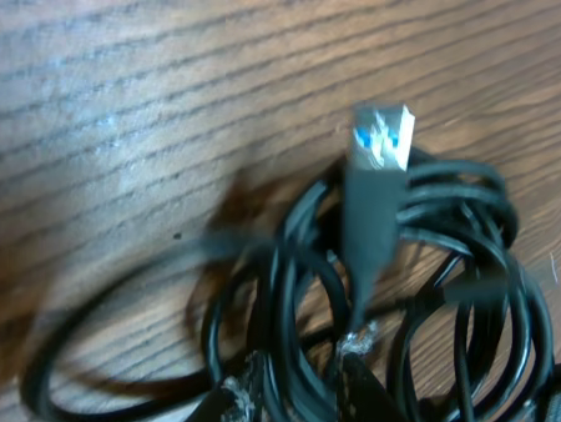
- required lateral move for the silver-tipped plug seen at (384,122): right
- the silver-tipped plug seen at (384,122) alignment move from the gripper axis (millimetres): right by 23, up by 48
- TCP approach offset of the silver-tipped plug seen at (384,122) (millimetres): 46
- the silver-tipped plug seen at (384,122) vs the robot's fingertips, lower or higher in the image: higher
